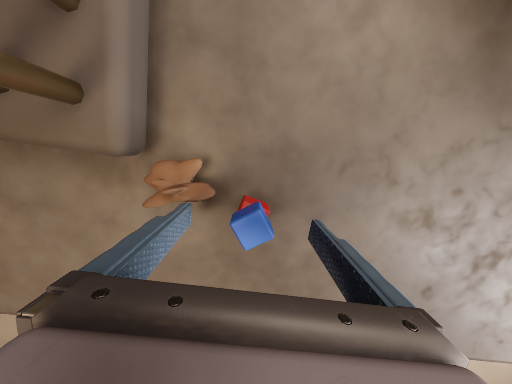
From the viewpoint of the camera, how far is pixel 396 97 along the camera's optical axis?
21.0cm

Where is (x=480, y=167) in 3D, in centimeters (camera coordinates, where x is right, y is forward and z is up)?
(27.2, 23.0, 3.0)

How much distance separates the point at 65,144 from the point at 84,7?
0.109m

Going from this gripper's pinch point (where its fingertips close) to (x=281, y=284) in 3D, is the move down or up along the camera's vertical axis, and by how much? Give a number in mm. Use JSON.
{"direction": "down", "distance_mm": 94}

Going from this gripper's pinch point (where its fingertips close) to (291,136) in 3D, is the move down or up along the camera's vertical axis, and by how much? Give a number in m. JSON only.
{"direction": "up", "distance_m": 0.096}

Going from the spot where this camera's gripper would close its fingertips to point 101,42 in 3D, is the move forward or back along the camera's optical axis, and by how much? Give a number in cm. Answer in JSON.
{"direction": "back", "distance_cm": 5.6}

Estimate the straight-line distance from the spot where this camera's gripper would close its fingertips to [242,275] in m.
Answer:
0.094

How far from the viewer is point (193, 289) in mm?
69

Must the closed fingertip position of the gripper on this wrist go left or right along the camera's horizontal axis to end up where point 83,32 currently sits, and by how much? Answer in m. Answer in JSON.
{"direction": "left", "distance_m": 0.130}

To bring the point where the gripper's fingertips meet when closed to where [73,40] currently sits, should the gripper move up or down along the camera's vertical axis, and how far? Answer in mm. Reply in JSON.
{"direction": "up", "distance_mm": 151}

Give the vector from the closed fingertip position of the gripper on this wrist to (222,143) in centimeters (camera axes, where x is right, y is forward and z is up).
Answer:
(-3.4, 1.1, 8.8)

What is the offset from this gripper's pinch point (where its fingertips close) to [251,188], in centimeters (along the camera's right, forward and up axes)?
(-0.1, 2.3, 3.6)

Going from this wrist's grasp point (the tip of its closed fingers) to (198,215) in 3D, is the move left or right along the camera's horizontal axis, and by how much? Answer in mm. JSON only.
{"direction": "left", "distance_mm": 67}

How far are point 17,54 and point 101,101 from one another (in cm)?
6.9

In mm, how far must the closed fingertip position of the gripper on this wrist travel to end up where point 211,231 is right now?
64

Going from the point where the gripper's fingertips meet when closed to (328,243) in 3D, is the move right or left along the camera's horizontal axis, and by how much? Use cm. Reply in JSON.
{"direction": "right", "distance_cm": 6.6}

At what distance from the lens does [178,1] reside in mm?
187

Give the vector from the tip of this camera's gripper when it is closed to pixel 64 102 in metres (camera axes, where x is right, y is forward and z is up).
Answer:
(-0.148, -0.054, 0.104)

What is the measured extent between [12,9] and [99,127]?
0.099 m

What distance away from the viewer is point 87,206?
0.229m
